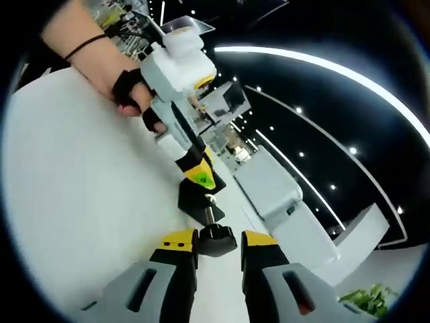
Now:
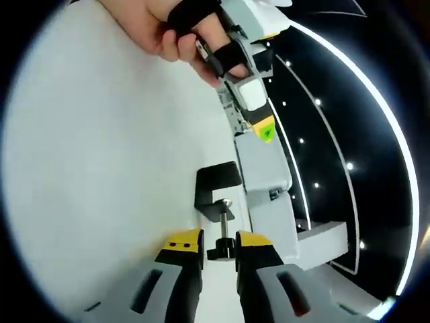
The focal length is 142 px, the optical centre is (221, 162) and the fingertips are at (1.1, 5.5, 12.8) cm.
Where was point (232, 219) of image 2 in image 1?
[223, 216]
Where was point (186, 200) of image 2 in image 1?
[170, 205]
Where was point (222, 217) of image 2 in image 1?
[208, 210]
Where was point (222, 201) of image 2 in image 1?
[205, 197]
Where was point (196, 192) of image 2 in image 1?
[179, 199]
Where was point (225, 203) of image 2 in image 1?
[208, 199]
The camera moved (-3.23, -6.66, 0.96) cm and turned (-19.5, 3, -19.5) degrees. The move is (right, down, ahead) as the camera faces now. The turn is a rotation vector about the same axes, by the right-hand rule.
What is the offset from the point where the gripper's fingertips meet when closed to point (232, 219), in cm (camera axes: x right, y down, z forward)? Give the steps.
Same point in image 1: (223, 216)
Lens distortion: small
Without the rotation = (223, 216) rotated by (19.5, -3, 19.5) degrees = (207, 163)
Parallax in y = 163 - 219 = -56 px
Pixels from centre = 163 - 162 = 1 px
Depth = (focal length * move down - pixels from centre * move ahead) / parallax = (142 * (-6.66) - 1 * 0.96) / (-56) = (-945.72 - 0.96) / (-56) = -946.68 / (-56) = 16.9 cm
Right of the camera ≈ 1.3 cm
Down from the camera ≈ 7.2 cm
From the fingertips = (right, down, depth) - fingertips = (1.3, 7.2, 16.9) - (1.1, 5.5, 12.8) = (0.2, 1.7, 4.1) cm
Between the fingers? no
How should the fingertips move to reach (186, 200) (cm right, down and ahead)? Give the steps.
Same point in image 1: (170, 205)
Lens distortion: small
Without the rotation = (170, 205) rotated by (19.5, -3, 19.5) degrees = (159, 136)
Parallax in y = 136 - 200 = -64 px
Pixels from centre = 136 - 162 = -26 px
Depth = (focal length * move down - pixels from centre * move ahead) / parallax = (142 * (-6.66) - (-26) * 0.96) / (-64) = (-945.72 - (-24.96)) / (-64) = -920.76 / (-64) = 14.4 cm
Right of the camera ≈ -3.7 cm
Down from the camera ≈ 4.1 cm
From the fingertips = (right, down, depth) - fingertips = (-3.7, 4.1, 14.4) - (1.1, 5.5, 12.8) = (-4.8, -1.4, 1.6) cm
Between the fingers? no
